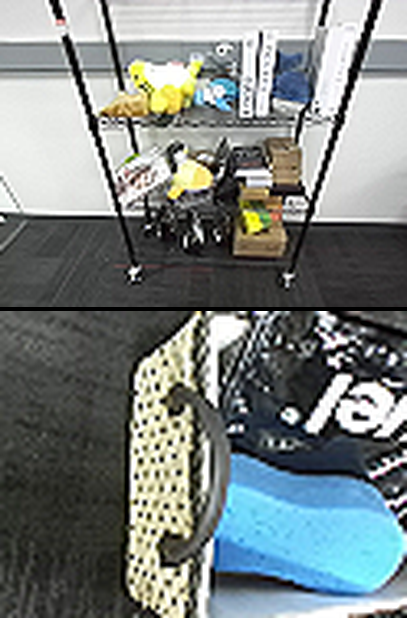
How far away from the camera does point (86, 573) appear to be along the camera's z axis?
16.41 inches

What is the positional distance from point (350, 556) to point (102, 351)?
358 millimetres

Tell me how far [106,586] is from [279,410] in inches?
10.80

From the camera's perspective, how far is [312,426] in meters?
0.379

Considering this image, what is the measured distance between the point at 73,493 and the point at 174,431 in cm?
15.1

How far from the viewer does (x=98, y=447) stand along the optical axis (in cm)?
43.4

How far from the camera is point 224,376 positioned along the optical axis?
37.0 centimetres

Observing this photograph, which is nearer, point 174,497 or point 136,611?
point 174,497

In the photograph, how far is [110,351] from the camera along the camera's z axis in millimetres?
449

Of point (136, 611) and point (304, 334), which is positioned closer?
point (304, 334)

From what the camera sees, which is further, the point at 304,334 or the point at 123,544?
the point at 123,544

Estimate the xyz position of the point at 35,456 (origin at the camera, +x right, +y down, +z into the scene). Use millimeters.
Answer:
(-182, -9, 400)

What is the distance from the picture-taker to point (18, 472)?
0.391 m

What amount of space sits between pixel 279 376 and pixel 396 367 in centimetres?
10.0

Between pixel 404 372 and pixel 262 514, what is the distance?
179mm

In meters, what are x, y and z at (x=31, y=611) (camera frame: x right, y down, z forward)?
(-0.184, 0.157, 0.387)

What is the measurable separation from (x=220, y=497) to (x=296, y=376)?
0.159 metres

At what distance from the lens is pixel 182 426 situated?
33.5 cm

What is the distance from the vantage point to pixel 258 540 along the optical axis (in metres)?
0.384

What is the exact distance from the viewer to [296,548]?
38.8 cm

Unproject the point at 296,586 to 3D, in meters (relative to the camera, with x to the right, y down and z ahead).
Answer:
(0.102, 0.135, 0.418)
